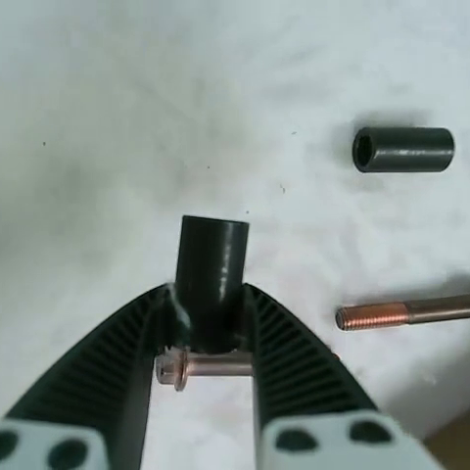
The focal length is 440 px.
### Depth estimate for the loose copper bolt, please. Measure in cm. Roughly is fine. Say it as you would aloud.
Eighteen centimetres.

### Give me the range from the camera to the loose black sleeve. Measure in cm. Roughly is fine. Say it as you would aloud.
Sixteen centimetres.

